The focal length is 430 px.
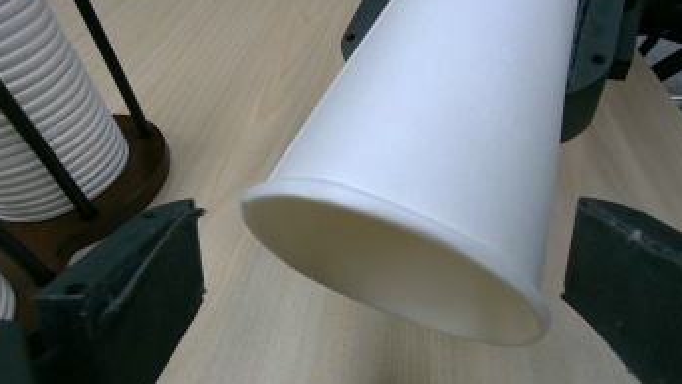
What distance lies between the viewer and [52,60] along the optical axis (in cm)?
18.9

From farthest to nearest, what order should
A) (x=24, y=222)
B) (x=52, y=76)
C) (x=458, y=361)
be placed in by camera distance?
(x=24, y=222), (x=52, y=76), (x=458, y=361)

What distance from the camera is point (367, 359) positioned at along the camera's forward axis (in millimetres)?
166

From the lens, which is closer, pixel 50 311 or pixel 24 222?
pixel 50 311

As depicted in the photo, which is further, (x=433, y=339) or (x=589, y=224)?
(x=433, y=339)

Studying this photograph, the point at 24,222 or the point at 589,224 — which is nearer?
the point at 589,224

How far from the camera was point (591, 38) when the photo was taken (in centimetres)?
9.7

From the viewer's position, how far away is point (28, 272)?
183mm

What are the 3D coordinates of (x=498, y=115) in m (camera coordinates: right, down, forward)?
(0.026, -0.013, 0.071)

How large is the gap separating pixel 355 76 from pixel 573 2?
5.9 centimetres

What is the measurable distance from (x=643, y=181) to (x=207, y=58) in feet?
1.03

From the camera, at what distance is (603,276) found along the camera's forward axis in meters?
0.09

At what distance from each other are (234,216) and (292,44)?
0.19 m

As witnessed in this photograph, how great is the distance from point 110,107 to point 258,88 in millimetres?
108

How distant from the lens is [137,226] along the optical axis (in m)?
0.08

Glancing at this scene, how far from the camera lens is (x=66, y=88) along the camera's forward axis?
197mm

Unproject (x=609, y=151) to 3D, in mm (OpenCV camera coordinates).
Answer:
(147, -22, 231)

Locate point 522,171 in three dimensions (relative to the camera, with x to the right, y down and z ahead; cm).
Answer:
(2.9, -0.3, 6.8)

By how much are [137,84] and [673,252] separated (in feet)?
1.14

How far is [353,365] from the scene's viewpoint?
0.540 feet

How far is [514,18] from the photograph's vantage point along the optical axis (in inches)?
3.30

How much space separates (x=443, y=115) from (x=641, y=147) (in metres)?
0.22

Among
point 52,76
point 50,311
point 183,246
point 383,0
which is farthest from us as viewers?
point 52,76
